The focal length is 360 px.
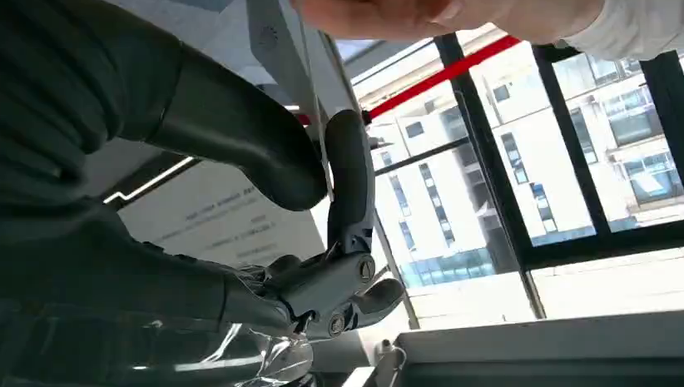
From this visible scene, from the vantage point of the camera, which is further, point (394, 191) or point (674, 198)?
point (394, 191)

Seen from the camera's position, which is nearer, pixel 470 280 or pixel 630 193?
pixel 630 193

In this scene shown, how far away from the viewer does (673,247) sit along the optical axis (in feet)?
9.009

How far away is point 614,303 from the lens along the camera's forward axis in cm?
311.1

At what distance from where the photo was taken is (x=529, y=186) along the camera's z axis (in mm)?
3238

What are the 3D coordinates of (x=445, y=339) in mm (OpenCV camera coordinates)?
(957, 1346, 3307)

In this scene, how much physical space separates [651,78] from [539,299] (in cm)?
202.1

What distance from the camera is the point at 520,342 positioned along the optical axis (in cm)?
297.2

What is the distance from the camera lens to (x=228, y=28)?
2103 millimetres

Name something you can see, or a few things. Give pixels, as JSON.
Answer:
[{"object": "card", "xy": [312, 102]}]

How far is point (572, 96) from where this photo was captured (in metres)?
2.958

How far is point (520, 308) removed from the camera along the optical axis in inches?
139.53

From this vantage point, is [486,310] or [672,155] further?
[486,310]

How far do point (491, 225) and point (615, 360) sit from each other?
1.413 metres

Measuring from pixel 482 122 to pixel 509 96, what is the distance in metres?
0.326

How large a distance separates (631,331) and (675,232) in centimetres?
85.9

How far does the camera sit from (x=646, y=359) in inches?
100.79

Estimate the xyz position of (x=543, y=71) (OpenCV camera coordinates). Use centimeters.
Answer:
(169.1, -101.9, 301.6)
